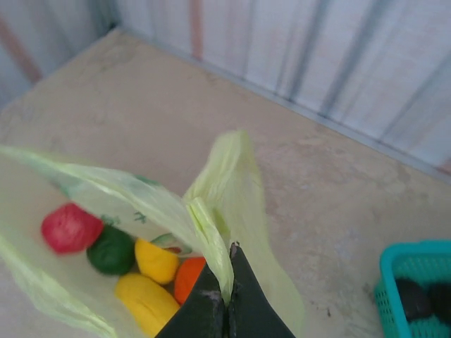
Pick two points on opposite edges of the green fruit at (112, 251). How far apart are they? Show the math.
Real size: about 6.3 cm
Opposite edges: (97, 240), (131, 267)
Size in the image = sqrt((131 - 97)^2 + (267 - 240)^2) = 43 px
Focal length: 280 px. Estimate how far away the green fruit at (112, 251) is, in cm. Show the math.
Depth = focal length * real size / size in the image = 280 * 6.3 / 43 = 41.0 cm
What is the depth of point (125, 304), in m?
0.364
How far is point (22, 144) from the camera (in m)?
0.546
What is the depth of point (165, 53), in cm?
70.0
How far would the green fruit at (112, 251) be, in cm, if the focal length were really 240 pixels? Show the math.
Depth = focal length * real size / size in the image = 240 * 6.3 / 43 = 35.2 cm
